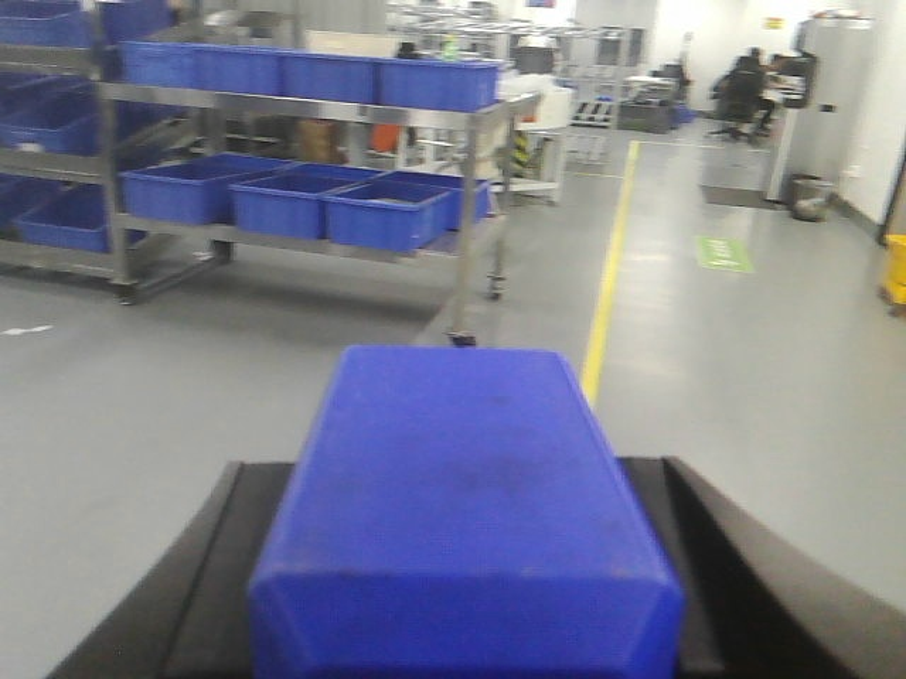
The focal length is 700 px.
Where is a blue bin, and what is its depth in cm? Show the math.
Pixel: (460, 531)
Opposite edges: (278, 512), (643, 512)
Apparent span = 643 - 278 = 365 px
Real span ~ 4.2 cm
Depth = focal length * real span / apparent span = 700 * 4.2 / 365 = 8.1 cm
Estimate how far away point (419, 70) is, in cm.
213.4
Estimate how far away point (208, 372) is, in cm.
224.5
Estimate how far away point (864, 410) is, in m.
2.309
